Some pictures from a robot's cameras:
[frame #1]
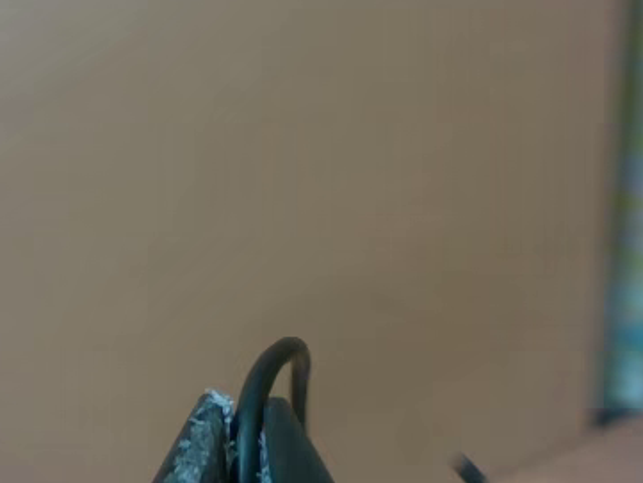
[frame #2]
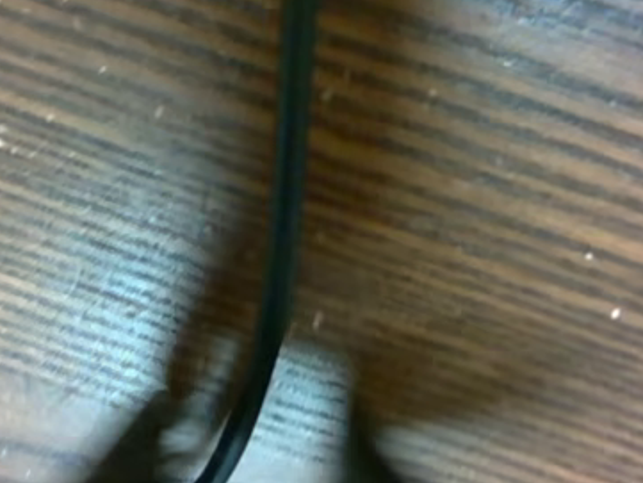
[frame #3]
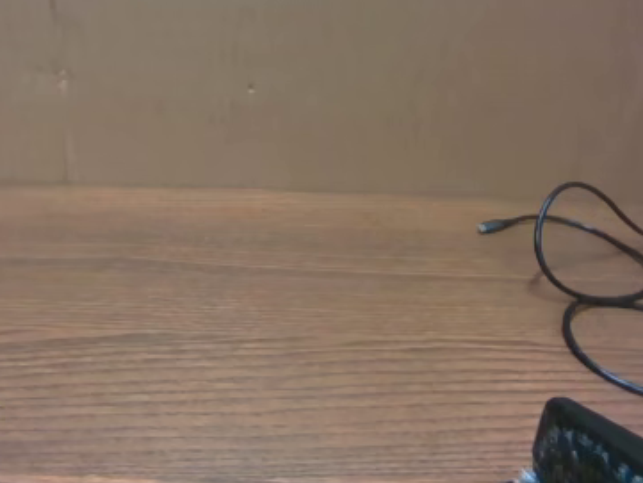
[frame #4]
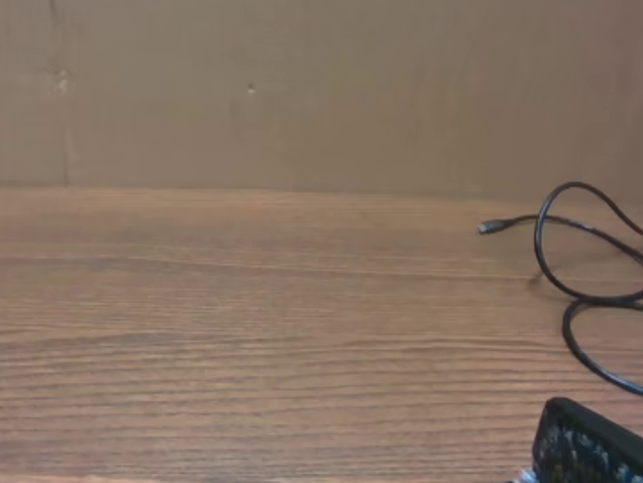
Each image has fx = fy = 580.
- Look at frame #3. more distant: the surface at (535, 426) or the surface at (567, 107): the surface at (567, 107)
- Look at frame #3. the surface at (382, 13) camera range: 22.4 inches
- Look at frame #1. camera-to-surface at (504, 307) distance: 22.5 inches
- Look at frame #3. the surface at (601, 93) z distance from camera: 25.0 inches
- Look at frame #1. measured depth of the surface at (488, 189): 19.5 inches
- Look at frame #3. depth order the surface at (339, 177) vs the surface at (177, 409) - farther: the surface at (339, 177)
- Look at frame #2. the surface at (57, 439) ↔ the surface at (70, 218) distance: 1.8 inches
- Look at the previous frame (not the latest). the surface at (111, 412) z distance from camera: 13.1 inches
